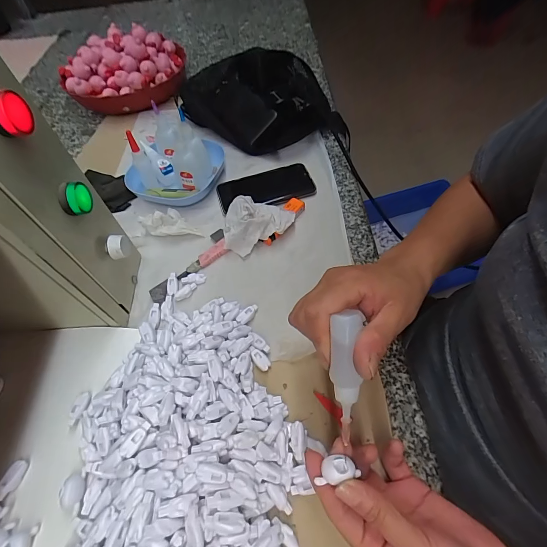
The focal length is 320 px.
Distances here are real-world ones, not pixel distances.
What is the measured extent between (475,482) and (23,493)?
0.403 meters

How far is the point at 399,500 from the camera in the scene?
0.246 metres

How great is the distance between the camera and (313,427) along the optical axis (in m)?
0.297

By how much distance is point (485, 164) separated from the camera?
0.324m

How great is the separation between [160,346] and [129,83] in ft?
1.685

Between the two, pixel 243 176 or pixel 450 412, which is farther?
pixel 243 176

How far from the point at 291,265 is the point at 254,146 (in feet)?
0.758

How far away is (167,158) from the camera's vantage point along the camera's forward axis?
1.641 ft

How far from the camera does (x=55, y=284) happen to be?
283 millimetres

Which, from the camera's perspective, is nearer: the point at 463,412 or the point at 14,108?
the point at 14,108

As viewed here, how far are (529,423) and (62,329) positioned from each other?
43.6 cm

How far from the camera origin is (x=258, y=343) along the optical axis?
0.339 metres

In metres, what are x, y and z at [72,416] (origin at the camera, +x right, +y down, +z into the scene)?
(-0.185, 0.131, 0.294)

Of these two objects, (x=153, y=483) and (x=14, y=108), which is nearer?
(x=14, y=108)

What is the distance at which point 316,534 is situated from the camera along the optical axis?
9.96 inches

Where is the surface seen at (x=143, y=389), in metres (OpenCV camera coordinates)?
(-0.118, 0.105, 0.291)

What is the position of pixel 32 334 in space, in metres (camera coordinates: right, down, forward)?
(-0.265, 0.067, 0.352)

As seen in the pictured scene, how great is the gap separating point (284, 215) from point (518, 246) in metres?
0.253

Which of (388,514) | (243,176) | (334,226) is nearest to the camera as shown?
(388,514)

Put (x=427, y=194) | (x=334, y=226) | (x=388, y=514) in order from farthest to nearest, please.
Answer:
(x=427, y=194) > (x=334, y=226) > (x=388, y=514)

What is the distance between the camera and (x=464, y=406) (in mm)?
300

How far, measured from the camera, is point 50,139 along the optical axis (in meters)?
0.276

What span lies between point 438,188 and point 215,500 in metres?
1.355
